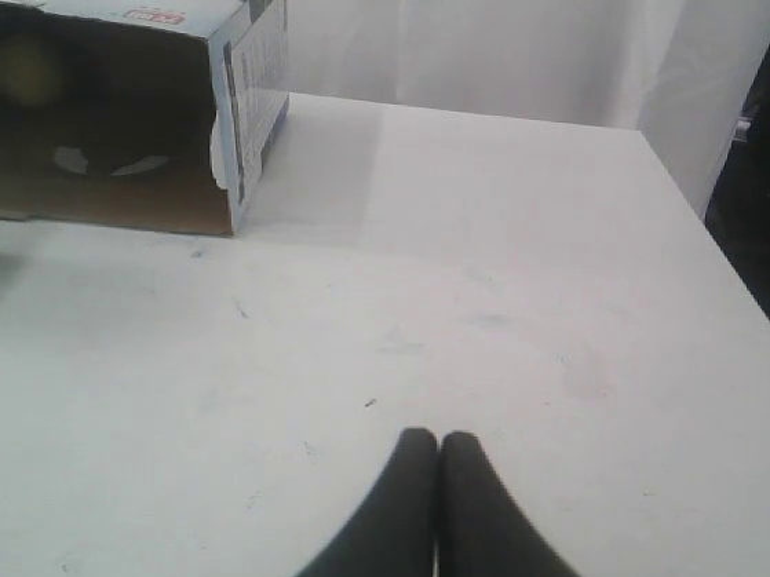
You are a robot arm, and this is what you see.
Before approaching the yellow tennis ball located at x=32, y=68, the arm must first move 9.0 inches left and 2.4 inches up.
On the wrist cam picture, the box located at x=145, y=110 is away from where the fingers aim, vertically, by 1.4 inches up.
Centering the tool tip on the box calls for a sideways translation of 6.8 inches left.
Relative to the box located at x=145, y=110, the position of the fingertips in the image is lower.
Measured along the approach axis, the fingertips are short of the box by 12.9 inches.
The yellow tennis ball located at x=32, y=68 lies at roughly 15.5 inches from the camera.
